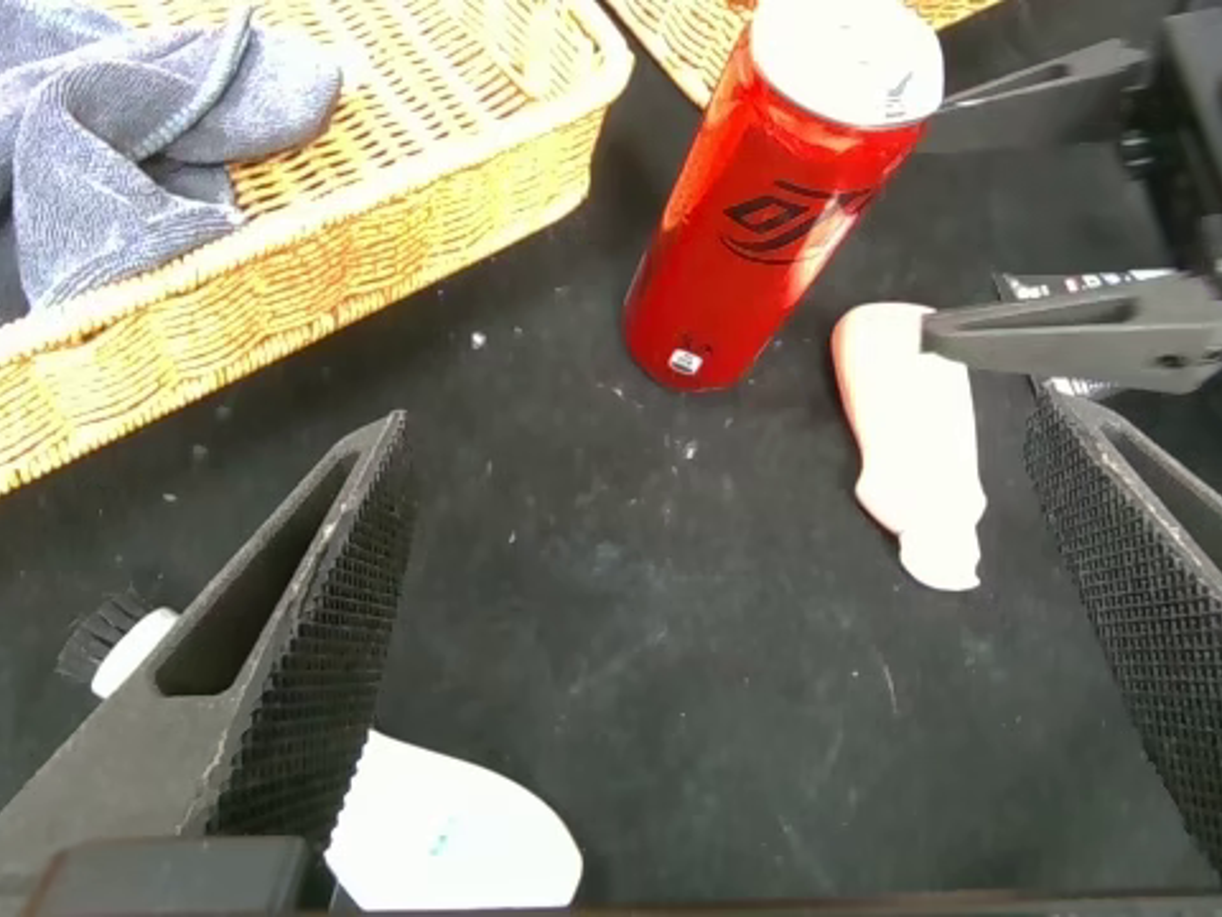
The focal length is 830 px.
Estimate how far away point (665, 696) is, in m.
0.27
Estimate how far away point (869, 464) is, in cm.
31.3
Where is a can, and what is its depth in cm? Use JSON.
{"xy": [828, 98], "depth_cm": 20.3}
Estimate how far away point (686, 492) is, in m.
0.30
